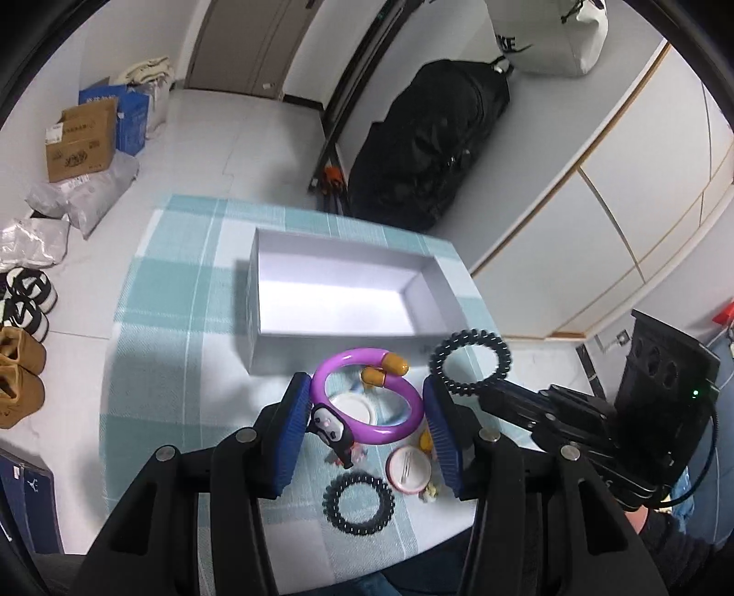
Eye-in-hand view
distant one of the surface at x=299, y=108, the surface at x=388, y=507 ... the surface at x=299, y=108
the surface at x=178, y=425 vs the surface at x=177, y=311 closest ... the surface at x=178, y=425
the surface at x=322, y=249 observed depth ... 23.8 cm
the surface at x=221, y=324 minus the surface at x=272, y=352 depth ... 3.4 cm
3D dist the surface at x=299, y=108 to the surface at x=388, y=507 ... 244.6 cm
